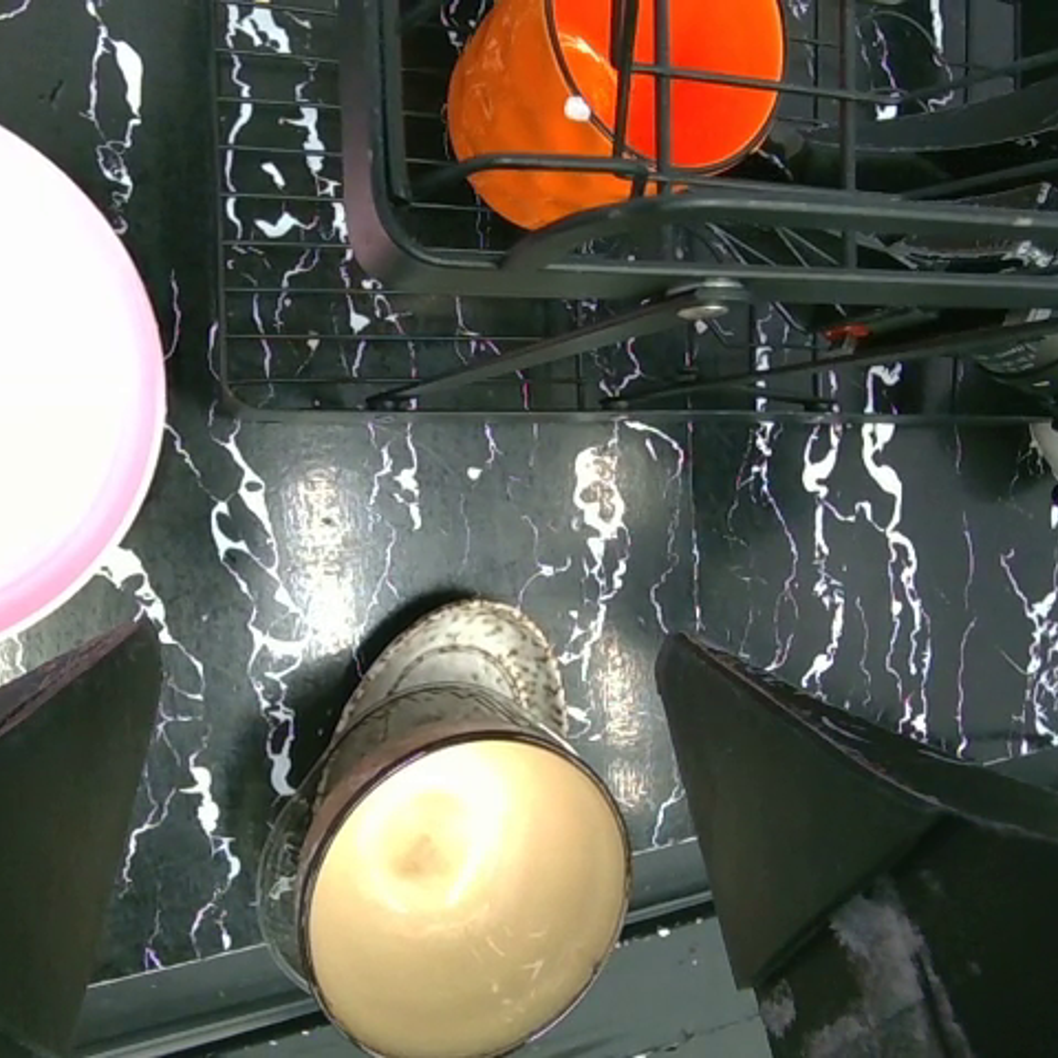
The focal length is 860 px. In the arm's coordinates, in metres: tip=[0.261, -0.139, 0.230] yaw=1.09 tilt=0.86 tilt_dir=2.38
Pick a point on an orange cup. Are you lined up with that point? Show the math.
Orange cup: pixel (534, 89)
Where the gripper would land if lowered vertically: (253, 555)
Gap right in the image ≈ 0.072 m
Gap up in the image ≈ 0.155 m
Image right, in the arm's axes = (cos(yaw), sin(yaw)) = (cos(1.09), sin(1.09)) = (0.462, 0.887)
Image up, in the arm's axes = (-sin(yaw), cos(yaw)) = (-0.887, 0.462)
Move = gap right × image right + gap up × image up = 0.072 × (0.462, 0.887) + 0.155 × (-0.887, 0.462) = (-0.104, 0.135) m
Target = tip + move = (0.261, -0.139) + (-0.104, 0.135) = (0.157, -0.004) m
Length of the move = √((-0.104)² + 0.135²) = 0.170 m
Lined up (within 0.02 m)? 0.170 ≥ 0.02, so no
